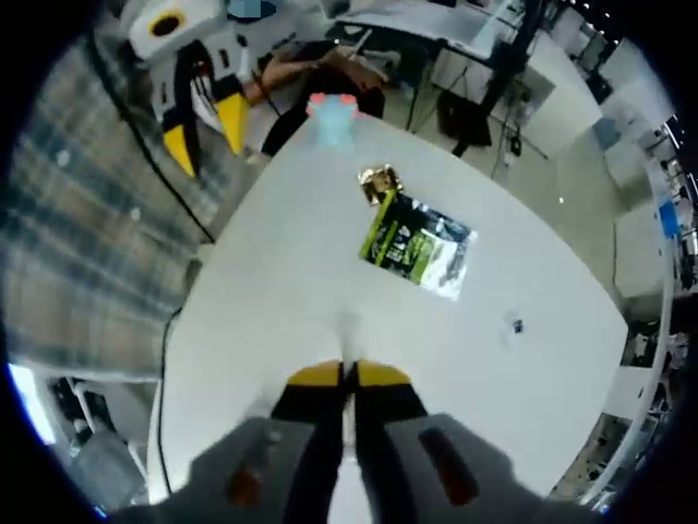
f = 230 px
[request] Which one is less deep in the scene, pixel <286, 91> or pixel <365, 314>?
[reply] pixel <365, 314>
[request] Find out if pixel <505, 265> is farther than 500mm from the camera
[reply] no
[request] What's the depth to pixel <333, 177>, in mm? Leave out the unit.
[reply] 340
[request] From this vantage point, how far off is pixel <483, 231>, in mm? Leave out the unit.
[reply] 326
[request] Would pixel <525, 378> be more than 600mm from the camera in this shot?
[reply] no
[request] distance pixel <525, 378> and pixel <483, 231>
Use mm. Leave out the unit.
[reply] 280
[request] please estimate depth for pixel <484, 285>
Use mm. Leave out the unit.
[reply] 310
